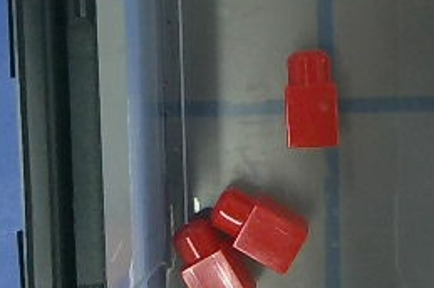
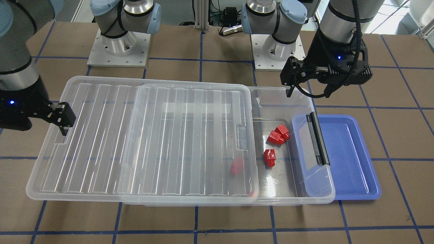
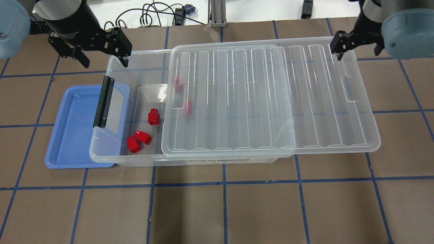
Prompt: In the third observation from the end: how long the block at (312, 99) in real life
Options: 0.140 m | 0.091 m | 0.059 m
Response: 0.059 m

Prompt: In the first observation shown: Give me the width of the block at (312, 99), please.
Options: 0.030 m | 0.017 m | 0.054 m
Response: 0.030 m

